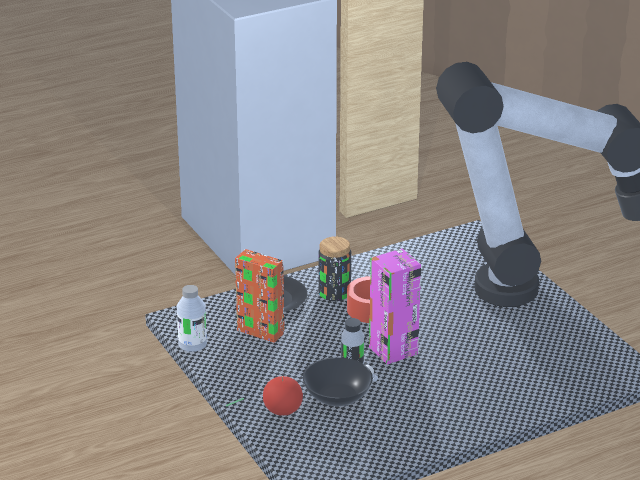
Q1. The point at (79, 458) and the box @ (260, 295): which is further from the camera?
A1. The point at (79, 458)

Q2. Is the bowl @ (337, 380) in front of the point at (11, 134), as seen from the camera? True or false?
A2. True

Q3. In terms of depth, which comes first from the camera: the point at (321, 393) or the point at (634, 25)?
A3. The point at (321, 393)

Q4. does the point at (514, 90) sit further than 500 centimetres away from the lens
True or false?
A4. False

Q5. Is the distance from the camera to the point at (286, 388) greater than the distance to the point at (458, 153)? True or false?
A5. False

